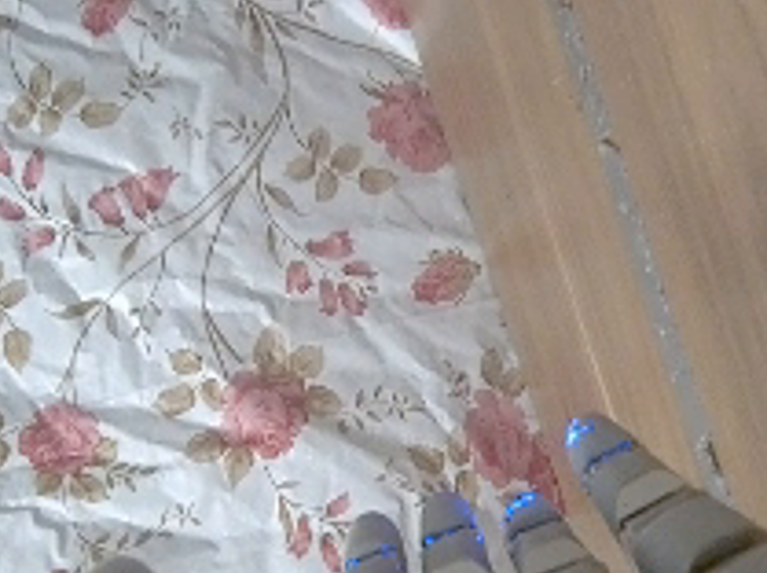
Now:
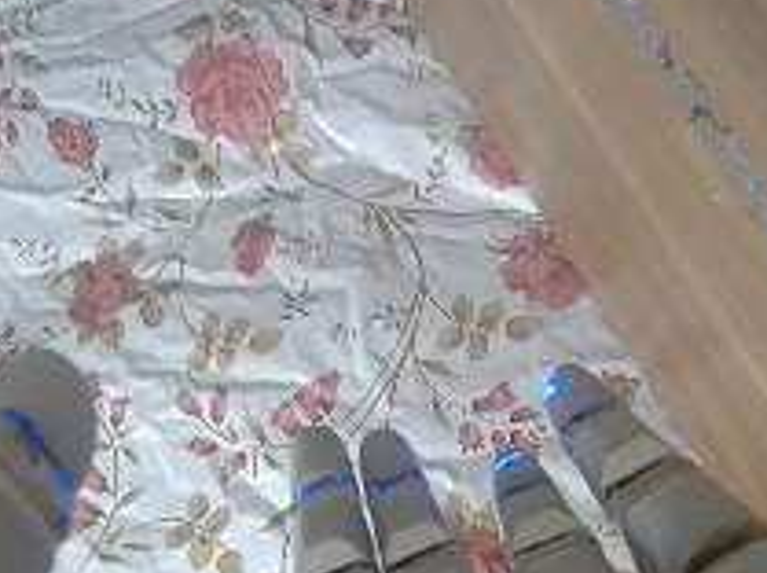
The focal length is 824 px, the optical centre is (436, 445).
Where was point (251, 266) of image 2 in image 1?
[99, 26]
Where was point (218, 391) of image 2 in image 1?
[35, 154]
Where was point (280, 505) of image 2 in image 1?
[83, 294]
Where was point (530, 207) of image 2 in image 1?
[413, 56]
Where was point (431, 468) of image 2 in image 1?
[250, 298]
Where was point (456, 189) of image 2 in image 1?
[343, 12]
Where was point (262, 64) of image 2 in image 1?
out of view
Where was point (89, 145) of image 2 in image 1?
out of view
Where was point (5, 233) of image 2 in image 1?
out of view
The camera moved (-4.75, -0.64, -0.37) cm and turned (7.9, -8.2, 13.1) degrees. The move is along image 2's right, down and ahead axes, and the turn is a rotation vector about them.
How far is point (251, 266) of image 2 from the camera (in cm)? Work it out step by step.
In image 1: (99, 26)
Lens distortion: small, but non-square pixels can throw off triangulation
Estimated depth ≈ 59.5 cm
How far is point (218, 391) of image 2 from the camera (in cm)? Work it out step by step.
In image 1: (35, 154)
Lens distortion: small, but non-square pixels can throw off triangulation
Estimated depth ≈ 57.1 cm
